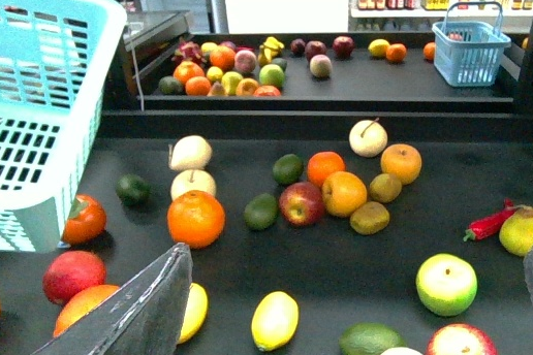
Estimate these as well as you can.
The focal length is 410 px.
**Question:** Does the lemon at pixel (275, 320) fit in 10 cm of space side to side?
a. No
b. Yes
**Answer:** b

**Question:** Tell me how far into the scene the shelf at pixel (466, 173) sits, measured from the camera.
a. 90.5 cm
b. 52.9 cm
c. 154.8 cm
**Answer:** a

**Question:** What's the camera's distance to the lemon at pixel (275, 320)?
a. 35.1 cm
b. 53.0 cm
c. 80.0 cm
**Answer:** b

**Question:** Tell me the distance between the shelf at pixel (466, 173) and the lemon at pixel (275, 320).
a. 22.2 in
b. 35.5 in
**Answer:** a

